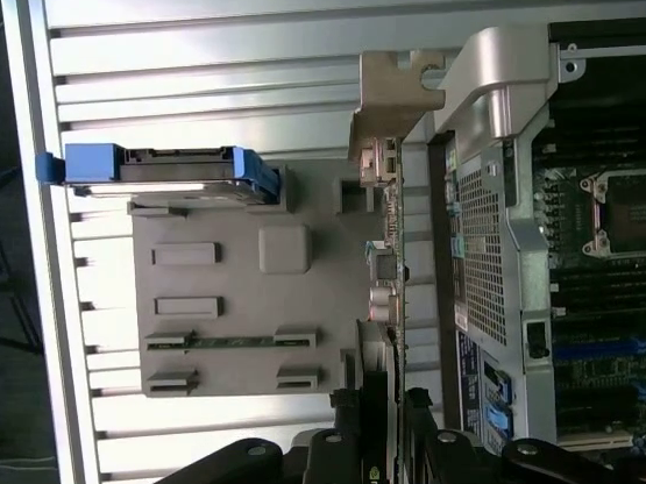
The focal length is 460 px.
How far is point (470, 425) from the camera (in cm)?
40.0
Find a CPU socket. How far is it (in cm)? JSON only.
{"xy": [641, 215], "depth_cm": 39.3}
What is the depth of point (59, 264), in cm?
40.6
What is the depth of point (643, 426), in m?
0.407
